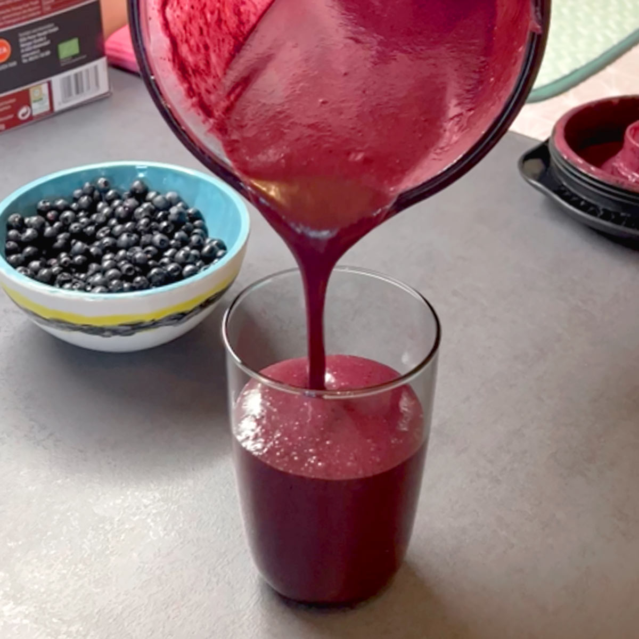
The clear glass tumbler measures 0.07m across.
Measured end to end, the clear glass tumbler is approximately 0.12m.
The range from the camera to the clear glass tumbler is 0.45m.
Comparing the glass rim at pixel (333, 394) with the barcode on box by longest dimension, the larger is the glass rim.
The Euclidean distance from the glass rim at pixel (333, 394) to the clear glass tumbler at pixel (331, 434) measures 0.02m.
